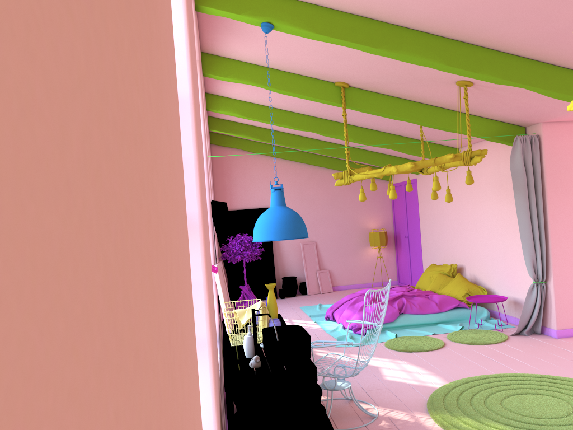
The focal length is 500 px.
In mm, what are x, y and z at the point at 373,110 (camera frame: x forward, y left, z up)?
(6746, -1183, 1504)

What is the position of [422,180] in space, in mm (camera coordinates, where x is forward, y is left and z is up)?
(10718, -2943, 867)

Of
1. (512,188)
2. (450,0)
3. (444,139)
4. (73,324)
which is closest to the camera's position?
(73,324)

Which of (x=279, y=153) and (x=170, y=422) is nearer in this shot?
(x=170, y=422)

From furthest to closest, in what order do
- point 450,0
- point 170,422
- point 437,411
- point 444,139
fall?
point 444,139 → point 437,411 → point 450,0 → point 170,422

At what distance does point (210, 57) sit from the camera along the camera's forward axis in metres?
6.45

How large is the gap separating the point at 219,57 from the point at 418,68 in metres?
2.54

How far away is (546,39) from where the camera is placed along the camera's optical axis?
4.43 meters

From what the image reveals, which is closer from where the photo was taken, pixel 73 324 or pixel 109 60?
pixel 73 324

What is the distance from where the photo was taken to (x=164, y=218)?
68 cm

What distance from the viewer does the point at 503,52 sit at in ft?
15.8

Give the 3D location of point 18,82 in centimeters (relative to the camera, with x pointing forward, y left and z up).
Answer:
(19, 10, 5)

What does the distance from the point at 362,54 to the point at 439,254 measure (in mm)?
5752

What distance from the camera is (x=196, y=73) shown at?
3.24 m

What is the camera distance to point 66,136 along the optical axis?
25 centimetres

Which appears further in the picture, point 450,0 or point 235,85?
point 235,85

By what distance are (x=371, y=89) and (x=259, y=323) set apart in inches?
143

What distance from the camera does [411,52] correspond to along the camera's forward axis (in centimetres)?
471

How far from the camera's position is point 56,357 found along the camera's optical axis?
0.70 feet

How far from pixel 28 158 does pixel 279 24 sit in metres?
4.71

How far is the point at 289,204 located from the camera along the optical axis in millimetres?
12337

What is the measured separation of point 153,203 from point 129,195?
151 mm

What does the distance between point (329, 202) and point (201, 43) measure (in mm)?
6884
